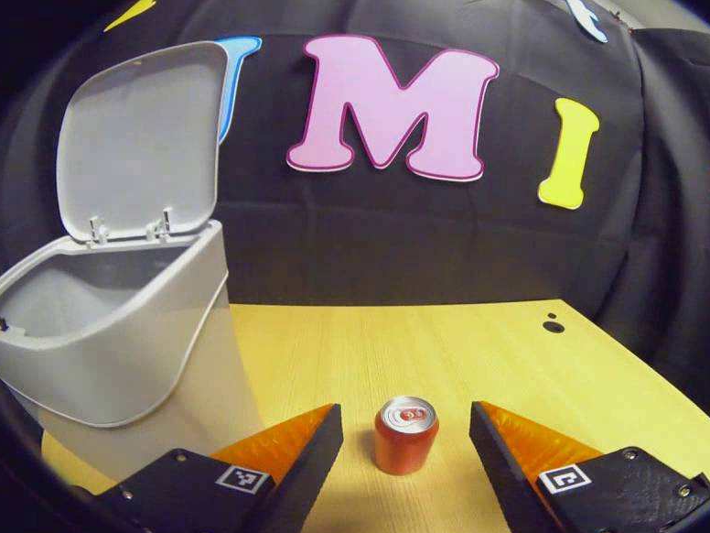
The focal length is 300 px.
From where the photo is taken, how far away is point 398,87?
410 mm

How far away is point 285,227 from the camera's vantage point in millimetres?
537

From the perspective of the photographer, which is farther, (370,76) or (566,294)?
(566,294)

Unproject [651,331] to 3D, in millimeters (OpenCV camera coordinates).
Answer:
(815, 204, 477)

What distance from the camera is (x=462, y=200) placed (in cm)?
51.7

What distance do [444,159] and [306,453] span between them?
51.3cm

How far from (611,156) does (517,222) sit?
0.336 meters

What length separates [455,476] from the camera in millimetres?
241

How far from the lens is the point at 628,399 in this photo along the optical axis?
0.286 metres

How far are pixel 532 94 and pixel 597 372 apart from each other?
63.6cm

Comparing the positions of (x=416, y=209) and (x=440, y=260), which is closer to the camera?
(x=416, y=209)

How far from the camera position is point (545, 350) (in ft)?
1.527

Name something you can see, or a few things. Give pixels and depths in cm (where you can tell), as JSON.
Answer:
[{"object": "grey bin", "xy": [121, 343]}, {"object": "red pop can", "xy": [405, 440], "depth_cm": 21.5}, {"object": "black cloth wall", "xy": [414, 243], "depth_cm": 56.3}, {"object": "wooden table", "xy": [459, 353], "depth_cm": 48.3}]

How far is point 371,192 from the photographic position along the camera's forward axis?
0.508m

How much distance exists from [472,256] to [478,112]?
1.105 ft

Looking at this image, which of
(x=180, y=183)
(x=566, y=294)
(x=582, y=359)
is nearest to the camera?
(x=180, y=183)

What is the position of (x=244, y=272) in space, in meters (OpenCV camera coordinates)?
(-0.232, 0.013, 0.583)

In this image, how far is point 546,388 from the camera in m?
0.365
